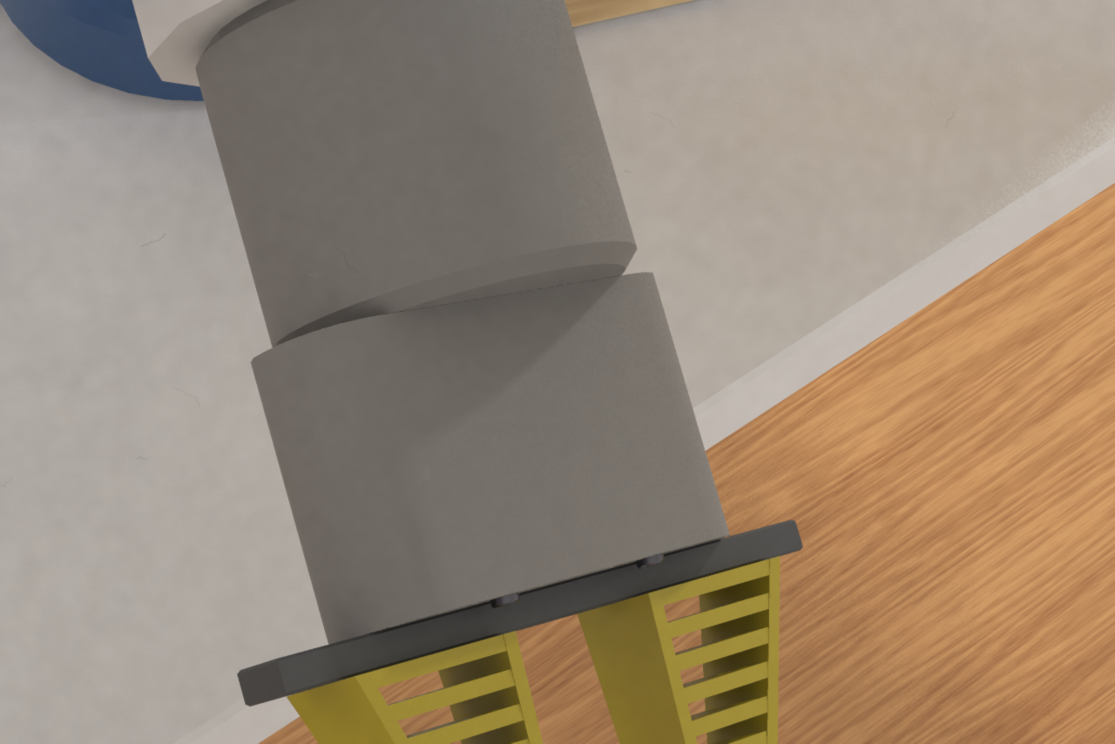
Question: Can you tell how far the spot at pixel (439, 683) is from the camera?
Answer: 149.5 cm

Question: Which has the larger depth value, the spot at pixel (85, 571) or the spot at pixel (340, 698)?
Answer: the spot at pixel (85, 571)

Question: Are the camera and the spot at pixel (395, 207) separated by more than 70 cm?
Answer: no

Question: How far back from the lens is the spot at pixel (478, 124)?
Answer: 42.1 cm

Question: The spot at pixel (91, 459) is how far from the camera?
Answer: 73.1 cm

